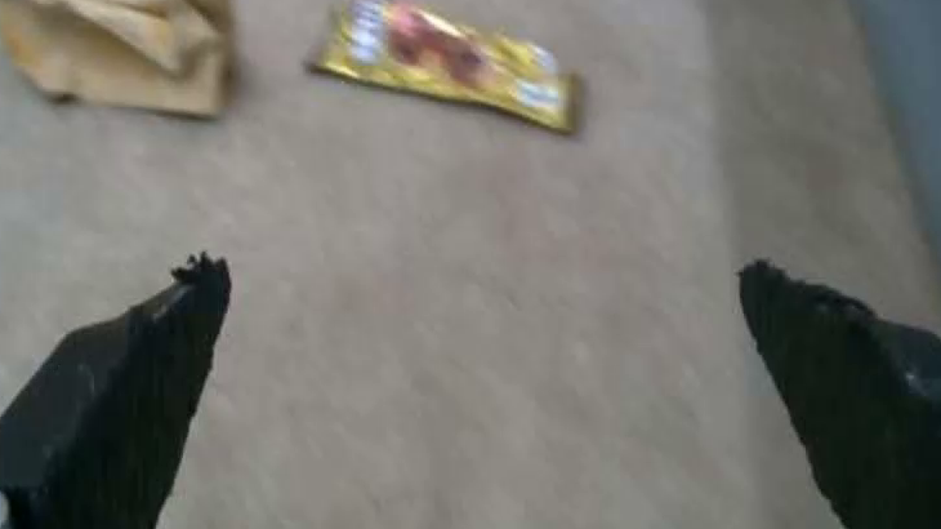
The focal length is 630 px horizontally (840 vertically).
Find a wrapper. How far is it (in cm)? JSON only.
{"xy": [449, 65], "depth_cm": 47.6}
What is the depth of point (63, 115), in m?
0.459
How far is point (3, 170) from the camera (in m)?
0.430
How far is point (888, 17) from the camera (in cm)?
47.3
